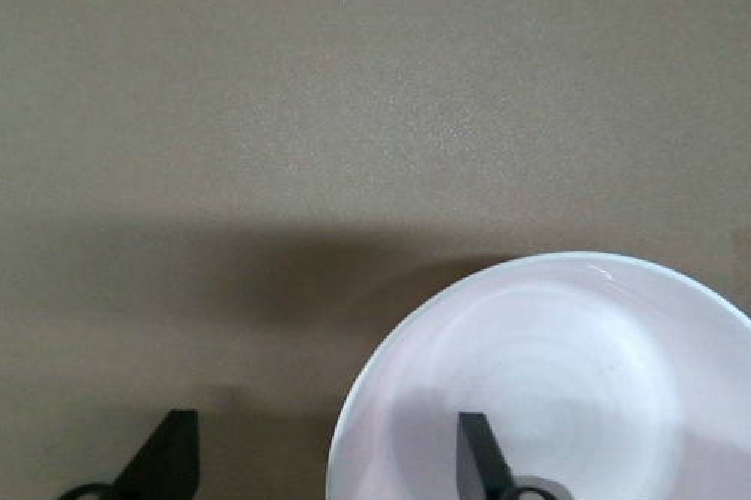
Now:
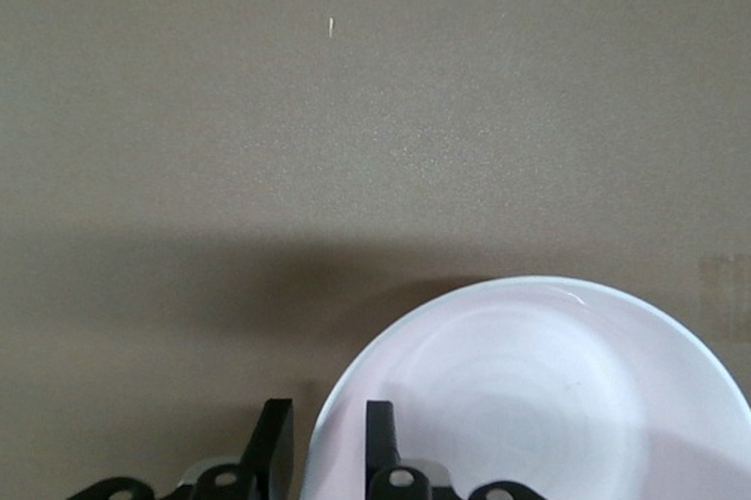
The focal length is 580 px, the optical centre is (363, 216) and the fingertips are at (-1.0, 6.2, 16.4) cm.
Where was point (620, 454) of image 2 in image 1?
[654, 441]
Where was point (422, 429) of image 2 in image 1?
[448, 415]
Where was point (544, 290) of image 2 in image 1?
[576, 268]
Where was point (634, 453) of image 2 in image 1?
[669, 440]
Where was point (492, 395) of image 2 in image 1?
[520, 378]
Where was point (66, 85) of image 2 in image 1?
[67, 55]
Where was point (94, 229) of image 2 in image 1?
[98, 206]
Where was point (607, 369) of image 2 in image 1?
[642, 353]
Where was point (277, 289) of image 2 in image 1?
[292, 268]
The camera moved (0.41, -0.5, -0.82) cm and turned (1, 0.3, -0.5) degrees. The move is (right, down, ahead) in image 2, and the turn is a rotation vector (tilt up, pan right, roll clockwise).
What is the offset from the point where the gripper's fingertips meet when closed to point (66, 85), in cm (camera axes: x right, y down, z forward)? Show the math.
Same point in image 1: (67, 55)
Lens distortion: small
Without the rotation = (67, 55) rotated by (-1, -0.3, 0.5) degrees = (66, 63)
Disparity in y = 63 - 85 = -22 px
Pixels from centre = 63 - 216 = -153 px
Depth = (focal length * move down - pixels from centre * move ahead) / disparity = (580 * (-0.5) - (-153) * (-0.82)) / (-22) = (-290 - 125.46) / (-22) = -415.46 / (-22) = 18.9 cm
Right of the camera = (x - centre x) * depth / focal length = (66 - 363) * 18.9 / 580 = -9.7 cm
Down from the camera = (y - centre y) * depth / focal length = (85 - 216) * 18.9 / 580 = -4.3 cm
From the fingertips = (right, down, depth) - fingertips = (-9.7, -4.3, 18.9) - (-1.0, 6.2, 16.4) = (-8.7, -10.5, 2.5) cm
If I closed now, would that point be between the fingertips? no
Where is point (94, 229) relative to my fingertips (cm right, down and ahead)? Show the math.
Same point in image 1: (98, 206)
Lens distortion: small
Without the rotation = (98, 206) rotated by (-1, -0.3, 0.5) degrees = (94, 214)
Disparity in y = 214 - 229 = -15 px
Pixels from centre = 214 - 216 = -2 px
Depth = (focal length * move down - pixels from centre * move ahead) / disparity = (580 * (-0.5) - (-2) * (-0.82)) / (-15) = (-290 - 1.64) / (-15) = -291.64 / (-15) = 19.4 cm
Right of the camera = (x - centre x) * depth / focal length = (94 - 363) * 19.4 / 580 = -9.0 cm
Down from the camera = (y - centre y) * depth / focal length = (229 - 216) * 19.4 / 580 = 0.4 cm
From the fingertips = (right, down, depth) - fingertips = (-9.0, 0.4, 19.4) - (-1.0, 6.2, 16.4) = (-8.0, -5.8, 3.0) cm
If I closed now, would that point be between the fingertips? no
